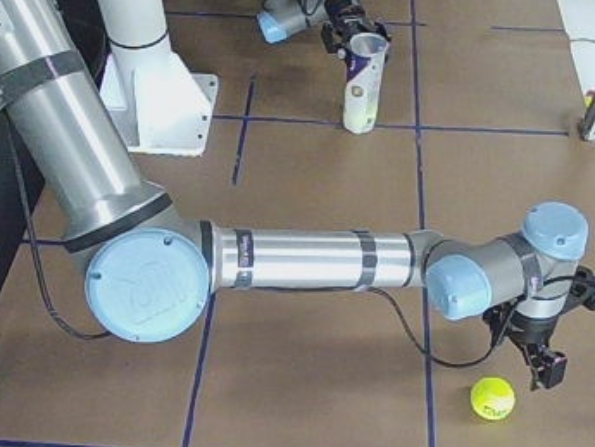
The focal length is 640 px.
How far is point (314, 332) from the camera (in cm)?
115.5
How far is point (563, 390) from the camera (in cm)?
108.7
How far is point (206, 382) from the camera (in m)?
1.097
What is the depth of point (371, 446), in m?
1.031
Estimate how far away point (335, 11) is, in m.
1.340
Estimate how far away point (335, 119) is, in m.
1.478
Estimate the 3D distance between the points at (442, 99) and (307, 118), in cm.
32.7
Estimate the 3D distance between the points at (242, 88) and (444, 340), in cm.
80.8
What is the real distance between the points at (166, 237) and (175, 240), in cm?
0.9
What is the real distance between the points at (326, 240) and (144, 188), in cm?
27.8
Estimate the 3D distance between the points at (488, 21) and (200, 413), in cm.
130.1
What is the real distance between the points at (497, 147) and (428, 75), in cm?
28.5
